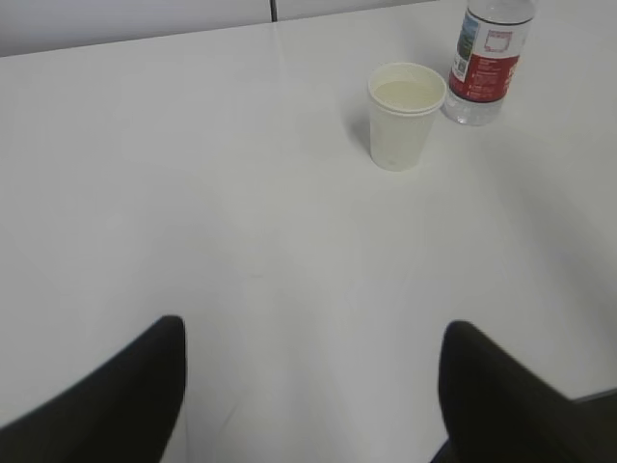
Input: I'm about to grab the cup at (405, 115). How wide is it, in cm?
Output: approx. 6.1 centimeters
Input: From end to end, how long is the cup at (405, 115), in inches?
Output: approx. 3.9 inches
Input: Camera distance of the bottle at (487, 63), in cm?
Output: approx. 47.4 centimeters
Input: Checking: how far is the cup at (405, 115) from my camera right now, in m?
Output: approx. 0.416 meters
